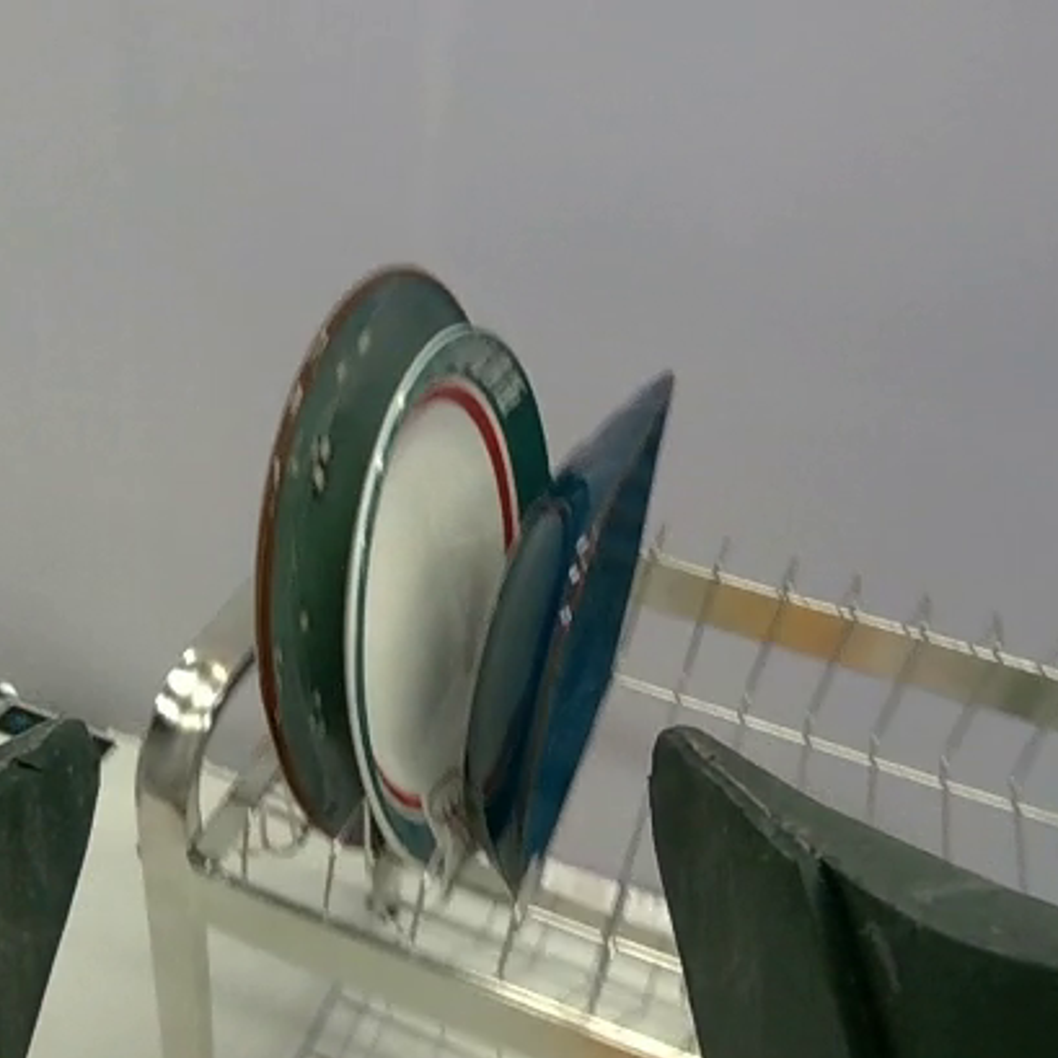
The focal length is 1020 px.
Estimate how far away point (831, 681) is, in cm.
62.6
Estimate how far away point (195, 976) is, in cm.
38.2
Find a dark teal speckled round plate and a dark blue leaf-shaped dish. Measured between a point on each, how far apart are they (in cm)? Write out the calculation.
Dark teal speckled round plate: pixel (363, 350), depth ≈ 31.2 cm
Dark blue leaf-shaped dish: pixel (565, 593), depth ≈ 33.1 cm
Difference across the image ≈ 9.8 cm
Depth difference = 33.1 - 31.2 = 1.9 cm
Distance = √(difference across the image² + depth difference²) = √(9.8² + 1.9²) = 10.0 cm
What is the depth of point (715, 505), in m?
0.584
